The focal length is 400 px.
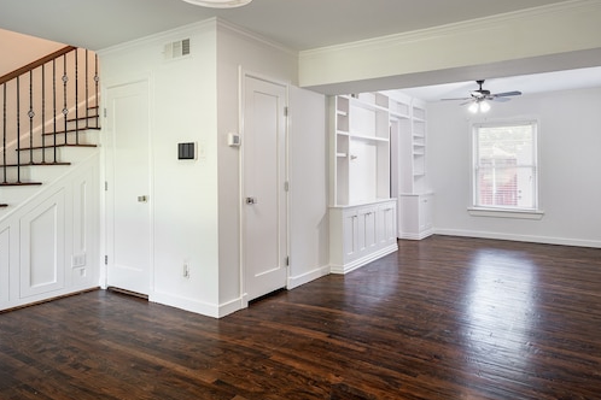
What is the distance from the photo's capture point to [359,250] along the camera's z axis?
5484mm

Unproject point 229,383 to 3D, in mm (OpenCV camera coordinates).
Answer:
(-421, 1112, 2489)

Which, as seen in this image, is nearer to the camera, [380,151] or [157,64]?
[157,64]

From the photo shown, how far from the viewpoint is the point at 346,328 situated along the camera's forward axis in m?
3.34

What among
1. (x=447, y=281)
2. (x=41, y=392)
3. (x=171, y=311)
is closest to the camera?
(x=41, y=392)

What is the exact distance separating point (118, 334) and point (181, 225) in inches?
41.2

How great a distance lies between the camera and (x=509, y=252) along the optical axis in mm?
6261

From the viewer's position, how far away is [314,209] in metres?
4.89

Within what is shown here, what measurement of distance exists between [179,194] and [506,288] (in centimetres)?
358

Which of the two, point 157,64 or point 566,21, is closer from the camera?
point 566,21

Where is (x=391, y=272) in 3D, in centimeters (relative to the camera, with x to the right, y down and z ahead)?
(118, 93, 514)

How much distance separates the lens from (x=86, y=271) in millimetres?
4551

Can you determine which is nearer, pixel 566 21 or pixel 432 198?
pixel 566 21

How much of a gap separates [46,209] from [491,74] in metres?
4.63

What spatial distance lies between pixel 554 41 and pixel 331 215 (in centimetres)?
300

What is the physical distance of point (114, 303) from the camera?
413 centimetres

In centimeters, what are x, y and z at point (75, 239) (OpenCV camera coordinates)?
(-239, 42, 444)

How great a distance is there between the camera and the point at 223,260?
3671 millimetres

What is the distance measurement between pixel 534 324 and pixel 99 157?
4.65m

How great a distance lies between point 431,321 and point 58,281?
372 cm

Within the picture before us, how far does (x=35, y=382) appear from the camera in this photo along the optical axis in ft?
8.47

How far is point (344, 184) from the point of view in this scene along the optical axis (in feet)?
17.9

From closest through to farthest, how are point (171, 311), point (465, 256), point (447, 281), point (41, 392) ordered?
point (41, 392) < point (171, 311) < point (447, 281) < point (465, 256)
